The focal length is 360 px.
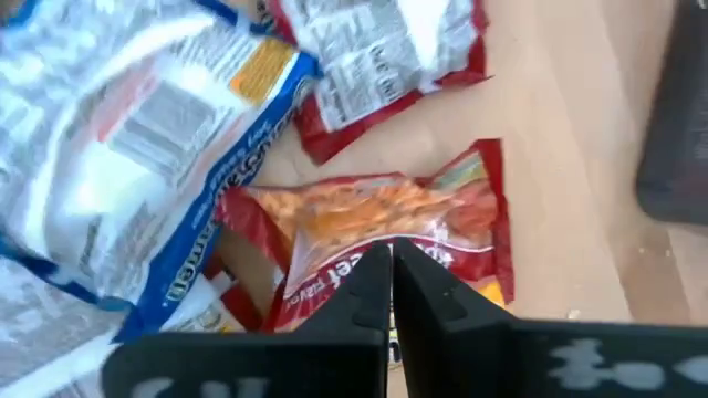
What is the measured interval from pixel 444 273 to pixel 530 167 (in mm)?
149

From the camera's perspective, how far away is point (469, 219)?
0.555 feet

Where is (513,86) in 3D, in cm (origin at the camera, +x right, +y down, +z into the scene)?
(8.9, -6.3, 19.8)

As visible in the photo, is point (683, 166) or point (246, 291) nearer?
point (246, 291)

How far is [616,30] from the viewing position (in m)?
0.211

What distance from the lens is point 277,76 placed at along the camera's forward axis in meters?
0.140

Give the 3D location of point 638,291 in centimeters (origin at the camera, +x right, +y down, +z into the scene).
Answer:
(17.7, 5.7, 22.0)

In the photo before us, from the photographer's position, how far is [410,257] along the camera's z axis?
0.091 m

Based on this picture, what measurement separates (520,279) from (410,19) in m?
0.150

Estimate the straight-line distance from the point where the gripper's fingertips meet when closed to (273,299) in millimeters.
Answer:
87

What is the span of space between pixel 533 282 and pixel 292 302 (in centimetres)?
14.1

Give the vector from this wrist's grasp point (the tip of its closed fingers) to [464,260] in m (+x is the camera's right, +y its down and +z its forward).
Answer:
(0.041, 0.010, 0.059)

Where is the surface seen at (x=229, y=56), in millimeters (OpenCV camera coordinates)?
(-47, -54, 134)

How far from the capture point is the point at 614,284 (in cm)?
21.6

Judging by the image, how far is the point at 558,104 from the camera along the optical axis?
204 mm

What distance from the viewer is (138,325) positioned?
0.125 m

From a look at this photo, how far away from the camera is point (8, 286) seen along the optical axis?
0.120 metres

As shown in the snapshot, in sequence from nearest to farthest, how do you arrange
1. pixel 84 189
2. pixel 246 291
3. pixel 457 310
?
pixel 457 310 → pixel 84 189 → pixel 246 291

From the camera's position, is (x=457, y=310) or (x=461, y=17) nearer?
(x=457, y=310)

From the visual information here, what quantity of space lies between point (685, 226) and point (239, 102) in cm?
27.6

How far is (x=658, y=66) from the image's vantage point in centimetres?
21.8

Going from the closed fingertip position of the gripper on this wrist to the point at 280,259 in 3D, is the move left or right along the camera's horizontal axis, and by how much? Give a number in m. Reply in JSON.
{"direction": "left", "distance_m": 0.042}

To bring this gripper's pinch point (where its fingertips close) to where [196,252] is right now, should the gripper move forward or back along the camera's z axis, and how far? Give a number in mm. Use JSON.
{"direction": "forward", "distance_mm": 26}

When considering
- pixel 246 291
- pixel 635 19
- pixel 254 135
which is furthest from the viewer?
pixel 635 19

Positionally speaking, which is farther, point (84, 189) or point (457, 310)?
point (84, 189)

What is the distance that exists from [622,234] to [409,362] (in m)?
0.202
